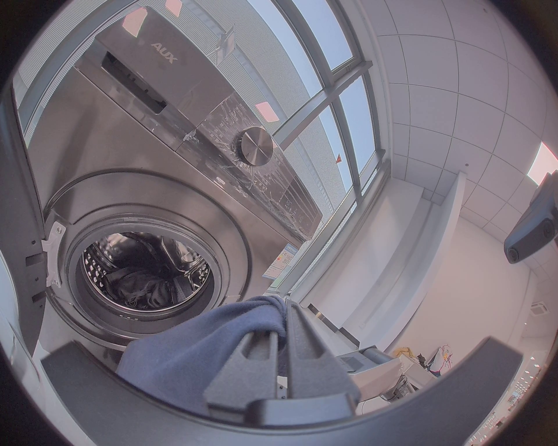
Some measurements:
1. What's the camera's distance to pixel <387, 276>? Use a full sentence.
Pixel <387, 276> appears at a camera distance of 6.7 ft.
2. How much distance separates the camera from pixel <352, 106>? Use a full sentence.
The estimated depth of pixel <352, 106> from the camera is 4.4 ft.
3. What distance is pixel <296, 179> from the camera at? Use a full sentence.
Looking through the camera, pixel <296, 179> is about 1.0 ft away.
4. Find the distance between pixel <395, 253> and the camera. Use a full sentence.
Relative to the camera, pixel <395, 253> sits at a depth of 6.8 ft.
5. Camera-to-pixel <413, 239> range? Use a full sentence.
The scene depth at pixel <413, 239> is 6.6 ft.
